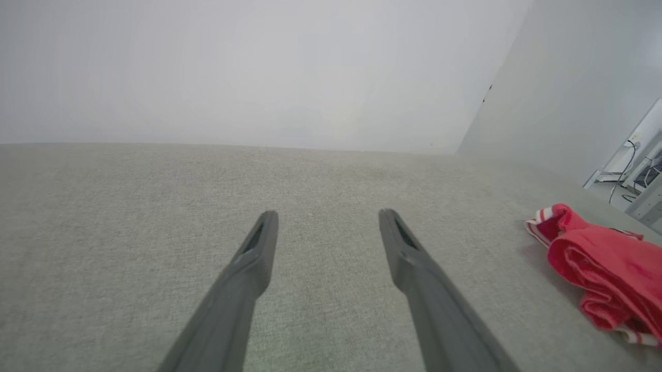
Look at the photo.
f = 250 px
- Now determine: the surface at (168, 267) or the surface at (266, 163), which is farther from the camera? Tell me briefly.
- The surface at (266, 163).
- Camera-to-surface at (354, 167) range? Answer in a sentence.
- It's 34.4cm away.
- The surface at (593, 288) or the surface at (493, 103), which one's closer? Tell me briefly.
- Closer: the surface at (593, 288)
- Find the depth of the surface at (446, 296). Answer in a sentence.
- Its depth is about 6.5cm.
- Depth reading at the surface at (396, 195)? Answer in a sentence.
- The depth is 30.1cm.
- What is the Euclidean distance between the surface at (396, 195) and the surface at (593, 288)? Tell me briefly.
- About 18.9cm apart.
